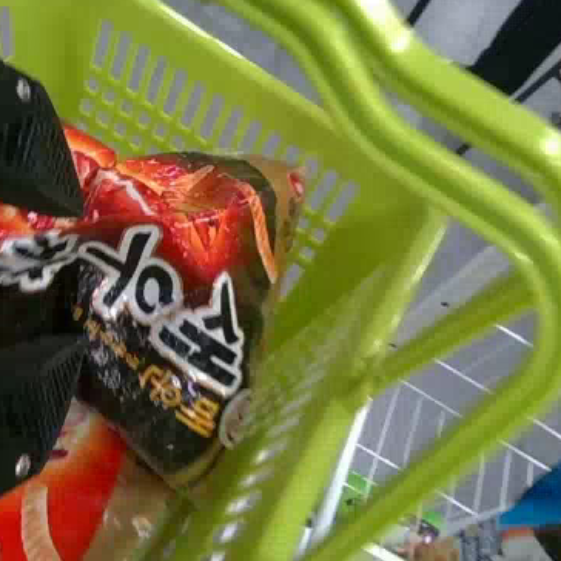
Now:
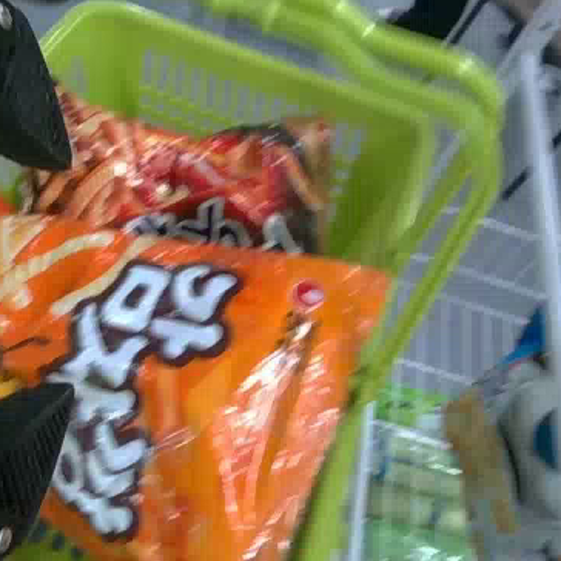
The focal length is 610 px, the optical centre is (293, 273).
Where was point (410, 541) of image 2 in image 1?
out of view
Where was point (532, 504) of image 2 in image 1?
out of view
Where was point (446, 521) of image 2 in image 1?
out of view
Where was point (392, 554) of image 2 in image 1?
out of view
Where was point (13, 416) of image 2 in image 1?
on the gripper
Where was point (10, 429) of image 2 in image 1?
on the gripper
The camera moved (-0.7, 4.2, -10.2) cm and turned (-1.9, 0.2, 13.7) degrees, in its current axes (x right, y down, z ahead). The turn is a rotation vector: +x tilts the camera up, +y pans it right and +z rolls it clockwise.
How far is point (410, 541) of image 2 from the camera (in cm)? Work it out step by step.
Same point in image 1: out of view, so can't triangulate
Depth by eye ≈ 69.7 cm
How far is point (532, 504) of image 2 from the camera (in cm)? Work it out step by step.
Same point in image 1: out of view, so can't triangulate
Depth by eye ≈ 43.4 cm
